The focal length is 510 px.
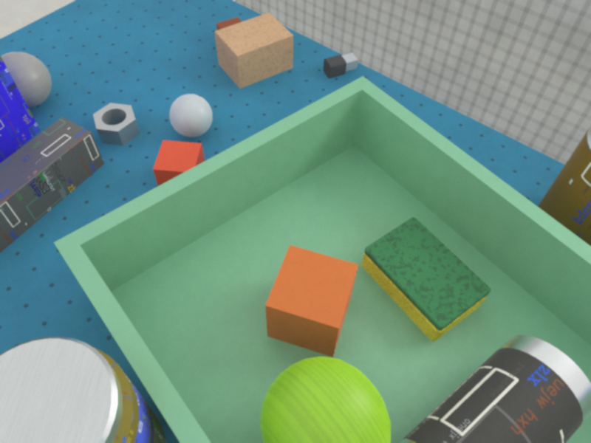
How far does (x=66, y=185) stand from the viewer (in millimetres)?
475

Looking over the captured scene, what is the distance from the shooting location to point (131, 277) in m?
0.43

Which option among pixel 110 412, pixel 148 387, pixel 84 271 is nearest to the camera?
pixel 110 412

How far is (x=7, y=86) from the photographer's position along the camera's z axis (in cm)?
47.6

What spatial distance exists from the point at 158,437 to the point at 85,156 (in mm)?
272

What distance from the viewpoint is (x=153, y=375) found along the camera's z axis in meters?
0.31

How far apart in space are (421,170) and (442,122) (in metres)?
0.12

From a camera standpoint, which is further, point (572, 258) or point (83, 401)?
point (572, 258)

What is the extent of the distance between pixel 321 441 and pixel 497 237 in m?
0.23

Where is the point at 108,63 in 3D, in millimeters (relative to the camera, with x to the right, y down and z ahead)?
(-219, -184, 598)

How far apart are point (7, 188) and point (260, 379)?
0.27 metres

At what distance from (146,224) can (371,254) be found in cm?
17.9

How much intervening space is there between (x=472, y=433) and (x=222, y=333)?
0.19 m

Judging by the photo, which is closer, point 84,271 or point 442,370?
point 84,271

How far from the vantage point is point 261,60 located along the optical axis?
1.850 feet

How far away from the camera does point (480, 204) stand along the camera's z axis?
1.371 feet

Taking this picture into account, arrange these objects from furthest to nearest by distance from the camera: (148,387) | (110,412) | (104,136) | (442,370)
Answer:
(104,136) → (442,370) → (148,387) → (110,412)

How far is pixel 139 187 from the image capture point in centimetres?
49.0

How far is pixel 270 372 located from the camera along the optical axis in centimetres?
38.4

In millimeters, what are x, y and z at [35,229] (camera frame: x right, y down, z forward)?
(-234, 8, 459)

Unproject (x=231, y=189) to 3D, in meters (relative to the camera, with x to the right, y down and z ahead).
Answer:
(-0.054, -0.027, 0.436)

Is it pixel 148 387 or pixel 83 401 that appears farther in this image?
pixel 148 387

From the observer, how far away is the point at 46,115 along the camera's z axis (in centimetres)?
54.6
